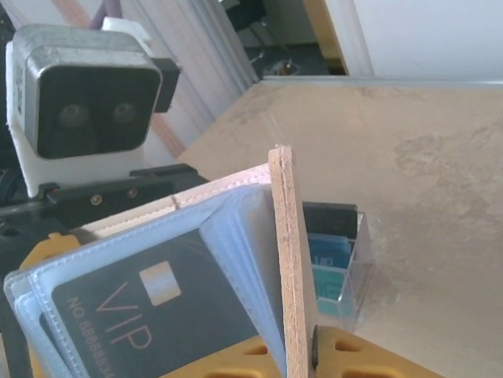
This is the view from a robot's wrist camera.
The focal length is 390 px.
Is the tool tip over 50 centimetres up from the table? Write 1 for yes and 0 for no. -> 0
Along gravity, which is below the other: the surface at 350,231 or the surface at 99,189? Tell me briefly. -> Of the surface at 350,231 and the surface at 99,189, the surface at 350,231 is lower.
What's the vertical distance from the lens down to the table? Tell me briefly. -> The lens's height over the table is 36 centimetres.
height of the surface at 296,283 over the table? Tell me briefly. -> The surface at 296,283 is 31 centimetres above the table.
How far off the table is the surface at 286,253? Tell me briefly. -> Relative to the table, the height of the surface at 286,253 is 31 centimetres.
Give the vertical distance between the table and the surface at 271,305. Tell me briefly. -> The surface at 271,305 is 30 centimetres above the table.
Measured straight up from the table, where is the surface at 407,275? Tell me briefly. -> Relative to the table, the height of the surface at 407,275 is 0 centimetres.
